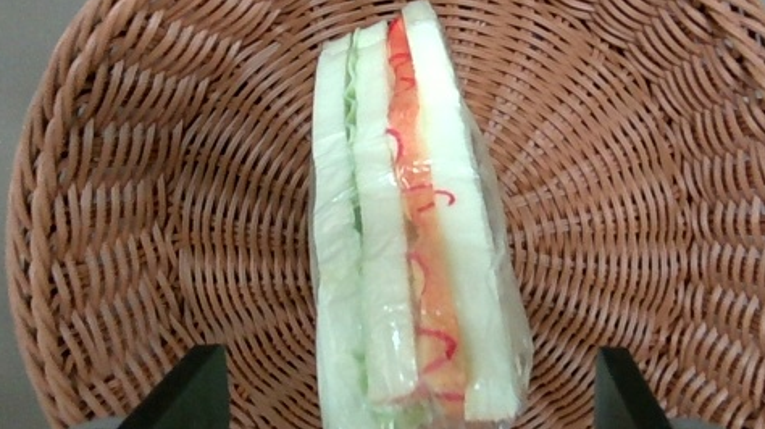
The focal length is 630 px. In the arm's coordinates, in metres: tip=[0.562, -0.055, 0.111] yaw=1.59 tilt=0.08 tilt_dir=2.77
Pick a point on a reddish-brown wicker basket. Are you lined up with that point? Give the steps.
Reddish-brown wicker basket: at (668, 166)
Spot straight below the gripper: (416, 356)
Error right in the image: about 0.103 m
Error up in the image: about 0.038 m
Image right, in the arm's axes = (cos(yaw), sin(yaw)) = (cos(1.59), sin(1.59)) = (-0.019, 1.000)
Image up, in the arm's axes = (-sin(yaw), cos(yaw)) = (-1.000, -0.019)
Move = error right * image right + error up * image up = 0.103 * (-0.019, 1.000) + 0.038 * (-1.000, -0.019) = (-0.040, 0.102) m
New position = tip + move = (0.562, -0.055) + (-0.040, 0.102) = (0.522, 0.047) m
Length of the move = sqrt((-0.040)^2 + 0.102^2) = 0.110 m
Lined up (within 0.02 m)? 0.110 >= 0.02, so no
